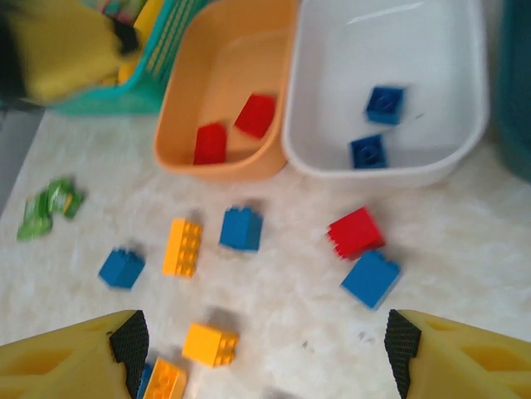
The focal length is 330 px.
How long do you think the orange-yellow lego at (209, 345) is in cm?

I'd put the orange-yellow lego at (209, 345) at 4.8 centimeters.

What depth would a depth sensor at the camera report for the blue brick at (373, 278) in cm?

I'd estimate 26.7 centimeters.

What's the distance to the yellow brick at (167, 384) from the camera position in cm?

32.6 centimeters from the camera.

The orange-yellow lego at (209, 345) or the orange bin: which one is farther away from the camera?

The orange bin is more distant.

